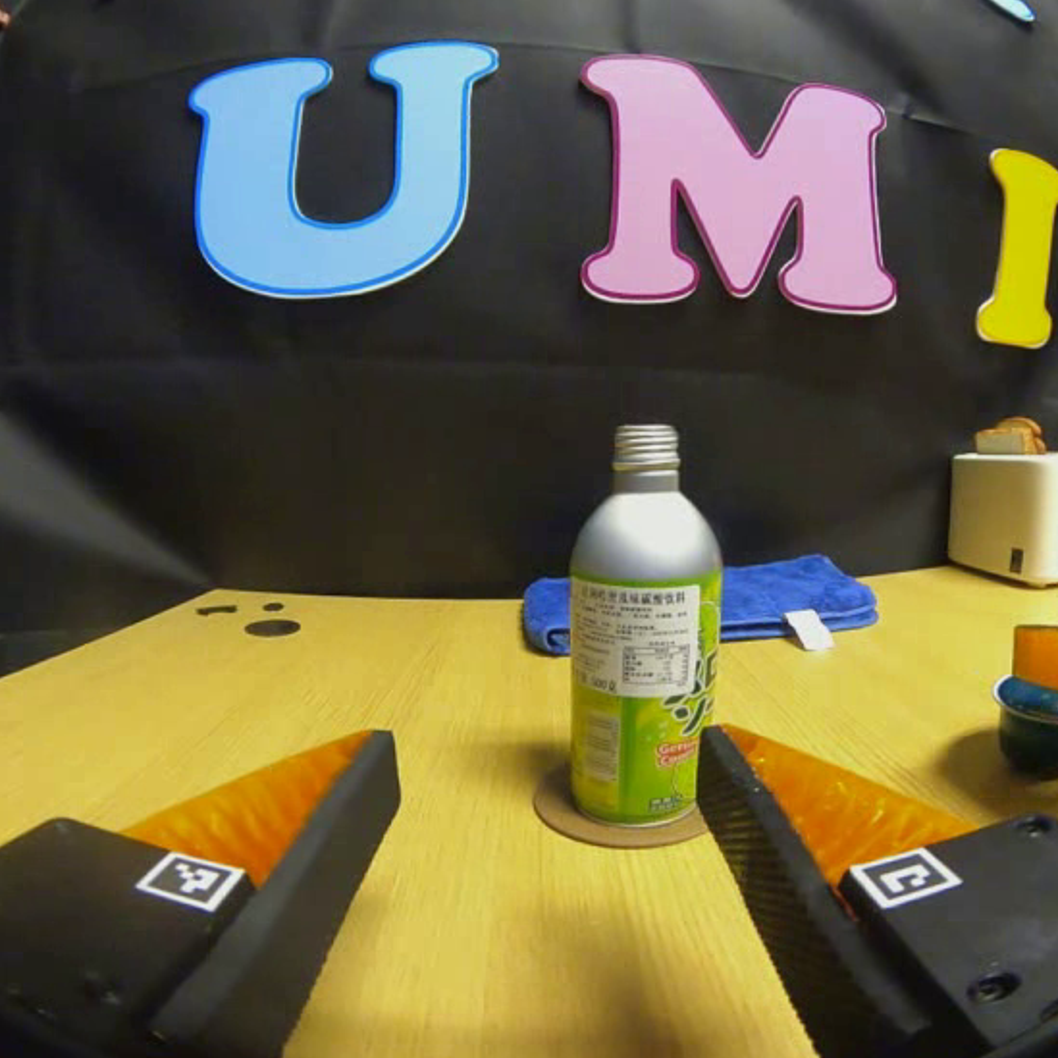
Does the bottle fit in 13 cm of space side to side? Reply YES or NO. YES.
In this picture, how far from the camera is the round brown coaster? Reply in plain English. Around 25.7 cm.
